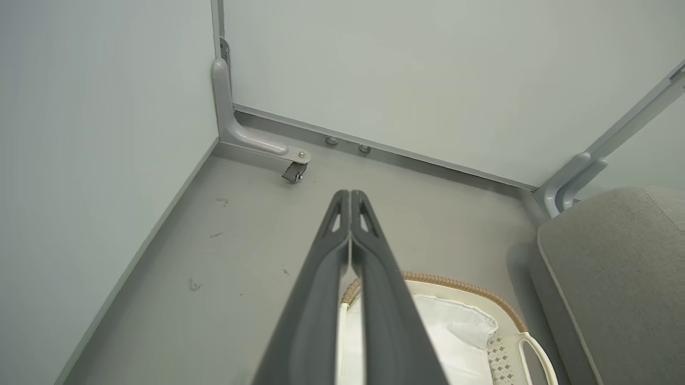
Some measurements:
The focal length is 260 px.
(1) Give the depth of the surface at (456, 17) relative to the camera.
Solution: 49.8 centimeters
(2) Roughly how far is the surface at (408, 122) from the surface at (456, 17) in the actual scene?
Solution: 24.7 centimeters
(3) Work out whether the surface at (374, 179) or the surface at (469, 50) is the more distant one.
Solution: The surface at (374, 179)
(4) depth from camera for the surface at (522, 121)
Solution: 64.6 centimeters
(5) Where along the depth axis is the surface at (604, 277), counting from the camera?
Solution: 43.1 centimeters
